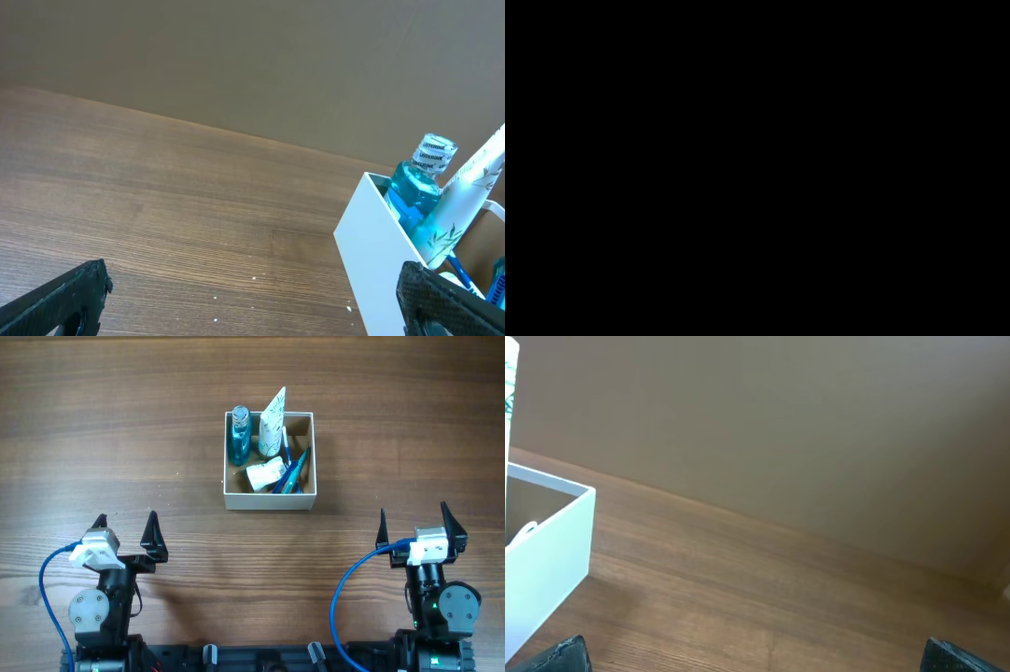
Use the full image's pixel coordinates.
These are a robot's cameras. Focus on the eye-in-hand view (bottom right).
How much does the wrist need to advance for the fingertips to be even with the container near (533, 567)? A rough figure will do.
14 centimetres from the fingertips.
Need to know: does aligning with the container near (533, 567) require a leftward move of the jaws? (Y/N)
Y
